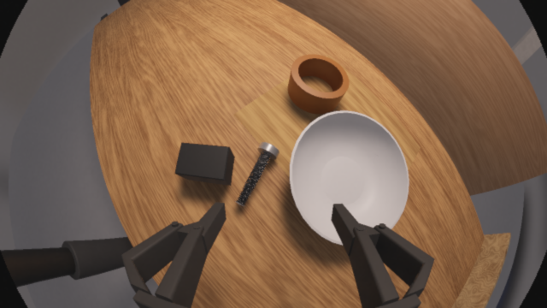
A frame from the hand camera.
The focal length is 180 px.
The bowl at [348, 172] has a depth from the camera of 26.2 centimeters.
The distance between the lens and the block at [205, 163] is 21.1 centimeters.
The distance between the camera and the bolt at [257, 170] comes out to 23.7 centimeters.
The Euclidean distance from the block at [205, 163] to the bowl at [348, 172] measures 20.6 centimeters.
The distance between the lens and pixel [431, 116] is 46.8 centimeters.
